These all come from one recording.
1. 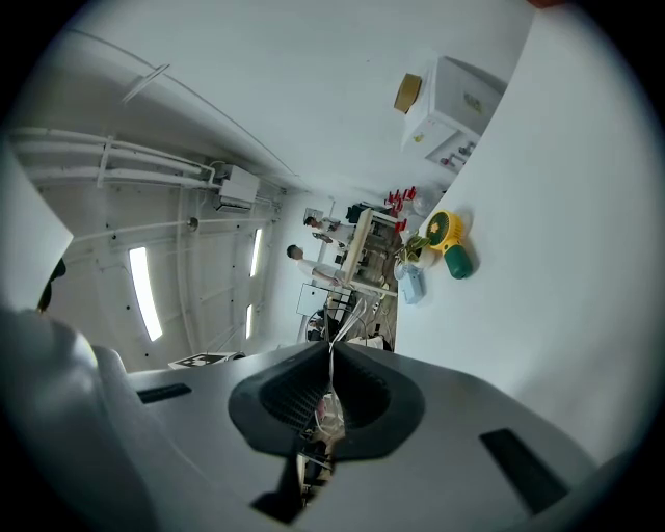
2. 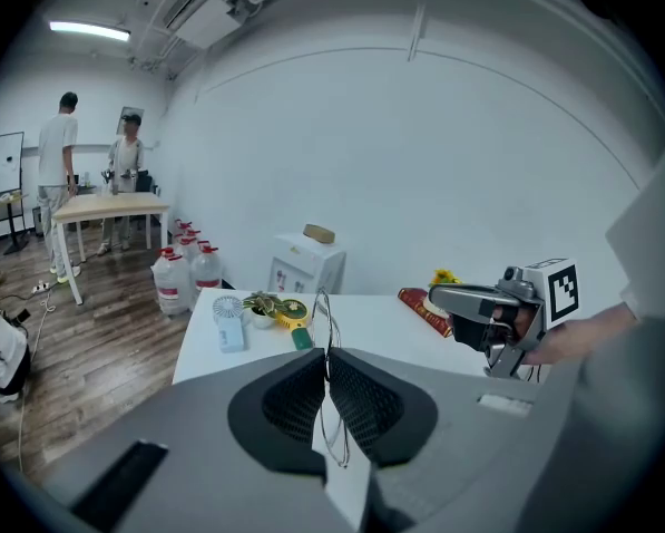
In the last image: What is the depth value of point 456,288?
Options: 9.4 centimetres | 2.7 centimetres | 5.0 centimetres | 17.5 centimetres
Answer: 17.5 centimetres
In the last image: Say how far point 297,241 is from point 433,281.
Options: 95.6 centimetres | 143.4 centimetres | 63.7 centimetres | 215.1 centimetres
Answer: 63.7 centimetres
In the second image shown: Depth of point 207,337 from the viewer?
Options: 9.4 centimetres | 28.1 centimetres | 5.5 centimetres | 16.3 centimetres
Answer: 28.1 centimetres
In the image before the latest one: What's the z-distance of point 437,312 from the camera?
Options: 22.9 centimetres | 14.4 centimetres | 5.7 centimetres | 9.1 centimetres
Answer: 22.9 centimetres
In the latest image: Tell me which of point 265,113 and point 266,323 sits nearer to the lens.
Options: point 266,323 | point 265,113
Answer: point 266,323
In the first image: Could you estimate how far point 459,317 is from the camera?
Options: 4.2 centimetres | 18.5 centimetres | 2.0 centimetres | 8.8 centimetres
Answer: 18.5 centimetres
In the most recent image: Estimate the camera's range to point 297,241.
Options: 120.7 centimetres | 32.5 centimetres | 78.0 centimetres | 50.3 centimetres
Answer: 78.0 centimetres
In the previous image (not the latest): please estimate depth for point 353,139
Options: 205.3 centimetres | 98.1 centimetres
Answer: 98.1 centimetres
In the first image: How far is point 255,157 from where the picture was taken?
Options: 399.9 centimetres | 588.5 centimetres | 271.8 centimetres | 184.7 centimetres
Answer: 184.7 centimetres
